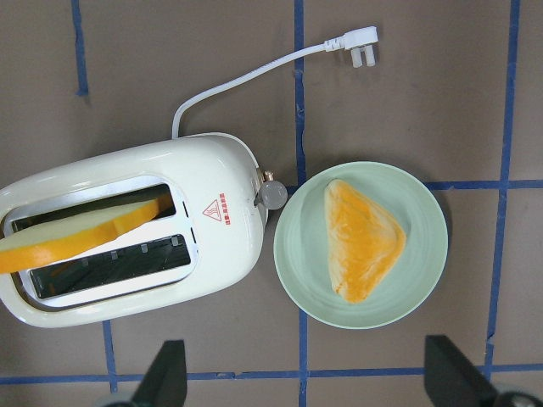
Distance from the jaw tips to the pale green plate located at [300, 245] along the approach axis?
Answer:
12.2 inches from the fingertips.
